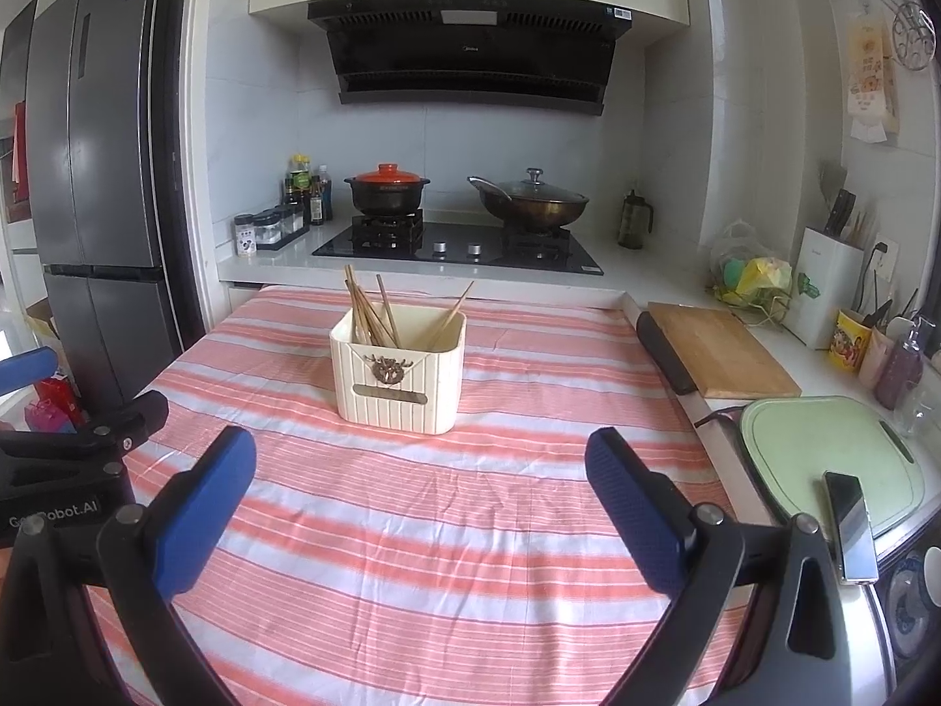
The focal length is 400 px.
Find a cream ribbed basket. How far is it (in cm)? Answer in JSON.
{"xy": [409, 389], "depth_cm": 48.5}
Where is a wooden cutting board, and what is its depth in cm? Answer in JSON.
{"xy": [727, 366], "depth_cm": 49.7}
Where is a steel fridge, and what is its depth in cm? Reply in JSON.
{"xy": [90, 171], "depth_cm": 87.7}
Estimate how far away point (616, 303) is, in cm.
85.3
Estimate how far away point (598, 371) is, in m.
0.636
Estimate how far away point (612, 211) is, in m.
1.306
